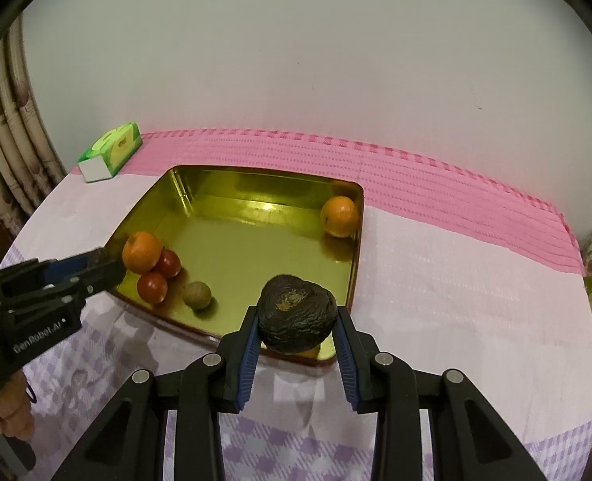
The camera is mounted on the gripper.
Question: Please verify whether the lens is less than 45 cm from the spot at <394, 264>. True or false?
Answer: True.

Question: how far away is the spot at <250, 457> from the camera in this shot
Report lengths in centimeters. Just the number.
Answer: 12.2

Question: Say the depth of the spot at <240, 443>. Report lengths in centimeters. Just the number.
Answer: 13.0

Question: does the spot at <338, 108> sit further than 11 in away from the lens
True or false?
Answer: True.

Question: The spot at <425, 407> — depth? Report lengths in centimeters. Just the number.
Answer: 6.1

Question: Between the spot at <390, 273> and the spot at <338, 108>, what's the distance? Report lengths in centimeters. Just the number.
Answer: 27.9

